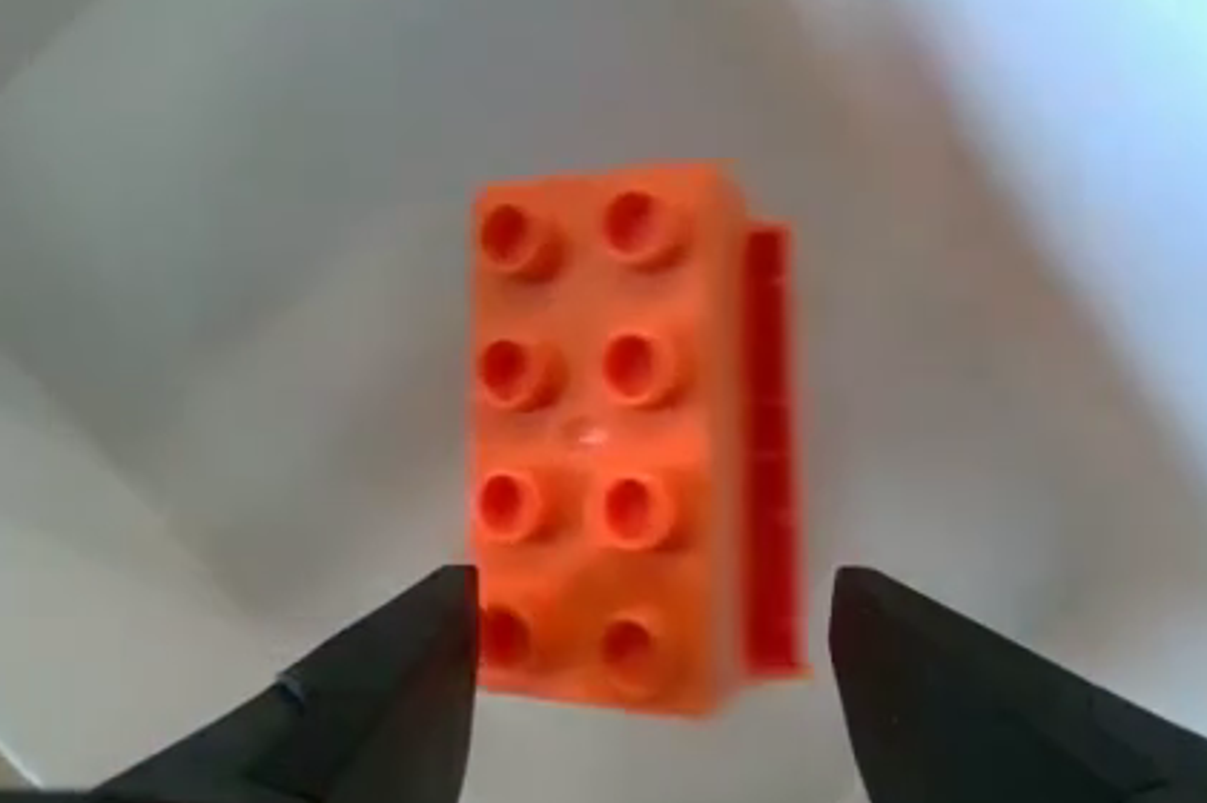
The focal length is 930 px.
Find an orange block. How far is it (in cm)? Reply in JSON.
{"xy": [632, 445], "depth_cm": 10.8}
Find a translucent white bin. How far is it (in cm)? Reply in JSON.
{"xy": [78, 162], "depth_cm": 14.6}
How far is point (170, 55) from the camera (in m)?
0.143
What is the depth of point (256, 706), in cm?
7.0
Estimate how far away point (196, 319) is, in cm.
15.0
